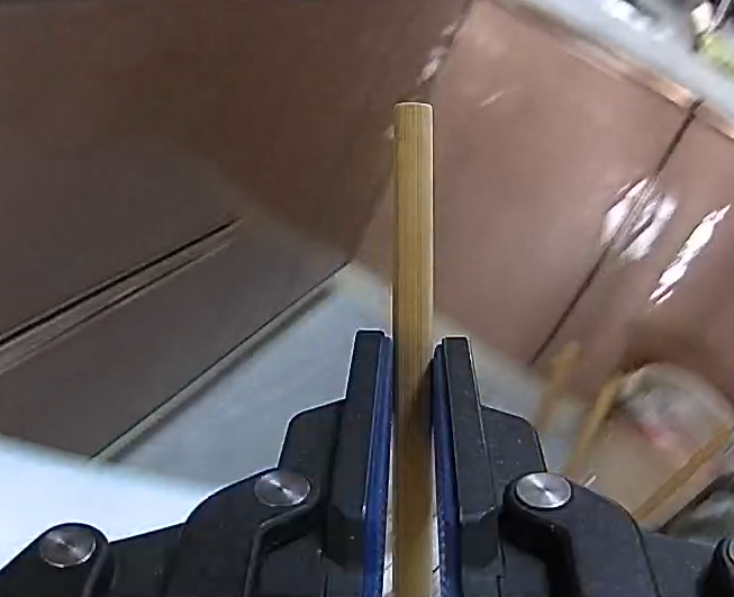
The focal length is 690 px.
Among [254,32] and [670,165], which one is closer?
[254,32]

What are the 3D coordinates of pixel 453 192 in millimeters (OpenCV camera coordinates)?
(167, -202, 1319)

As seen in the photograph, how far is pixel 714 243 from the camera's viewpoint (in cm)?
113.9

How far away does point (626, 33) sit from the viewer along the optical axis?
105.7 cm

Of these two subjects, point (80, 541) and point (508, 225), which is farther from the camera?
point (508, 225)

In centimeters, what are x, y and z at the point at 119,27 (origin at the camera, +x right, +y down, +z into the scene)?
(-17.5, -18.1, 43.2)

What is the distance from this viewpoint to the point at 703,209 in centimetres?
112.4

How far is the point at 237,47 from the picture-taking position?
1.917 ft

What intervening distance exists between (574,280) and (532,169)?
0.756 feet

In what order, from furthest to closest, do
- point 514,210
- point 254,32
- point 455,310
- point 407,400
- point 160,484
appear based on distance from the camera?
point 455,310 → point 514,210 → point 254,32 → point 160,484 → point 407,400

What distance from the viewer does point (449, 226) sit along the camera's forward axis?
135.0cm

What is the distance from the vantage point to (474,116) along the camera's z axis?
4.066 ft

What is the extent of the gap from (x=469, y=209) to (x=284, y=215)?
0.470 m

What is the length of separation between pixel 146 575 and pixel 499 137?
1.233m

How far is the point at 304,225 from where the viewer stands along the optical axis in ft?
3.490

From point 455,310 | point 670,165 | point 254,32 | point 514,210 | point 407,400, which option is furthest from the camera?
point 455,310

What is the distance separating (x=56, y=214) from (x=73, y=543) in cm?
48.5

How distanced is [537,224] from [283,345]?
0.531 meters

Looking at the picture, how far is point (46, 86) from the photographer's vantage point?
15.91 inches

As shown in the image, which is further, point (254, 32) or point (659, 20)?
point (659, 20)

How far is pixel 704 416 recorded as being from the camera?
1.189m

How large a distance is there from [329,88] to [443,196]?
0.542 m

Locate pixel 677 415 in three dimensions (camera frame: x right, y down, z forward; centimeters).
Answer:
(55.0, 22.9, 115.5)
